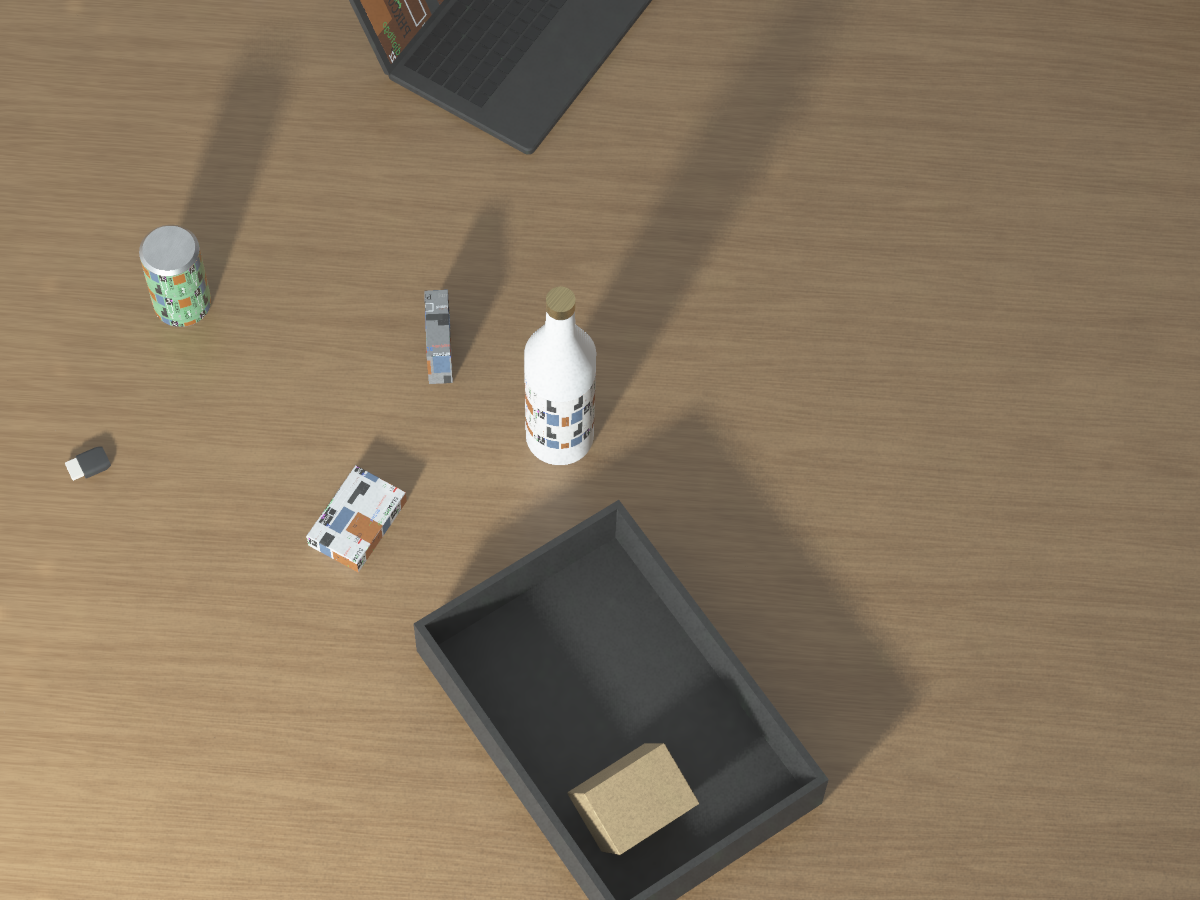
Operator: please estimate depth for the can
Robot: 9.4 feet
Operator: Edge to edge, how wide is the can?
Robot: 0.2 feet
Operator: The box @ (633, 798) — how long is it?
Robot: 0.4 feet
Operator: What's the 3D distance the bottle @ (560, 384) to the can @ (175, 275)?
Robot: 1.5 feet
